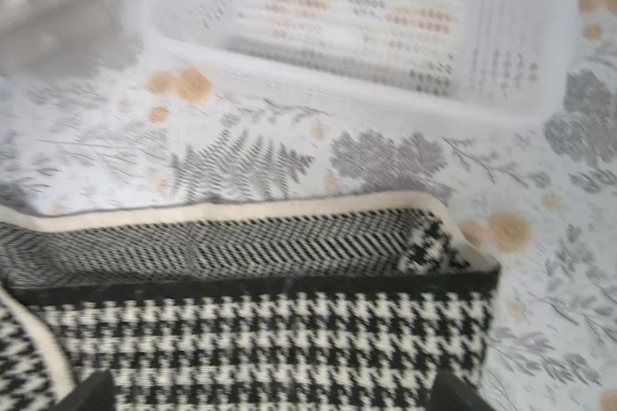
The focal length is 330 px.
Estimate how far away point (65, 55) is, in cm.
40.6
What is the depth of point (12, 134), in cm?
38.4
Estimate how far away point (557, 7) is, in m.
0.265
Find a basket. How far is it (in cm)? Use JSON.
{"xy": [413, 10], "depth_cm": 38.9}
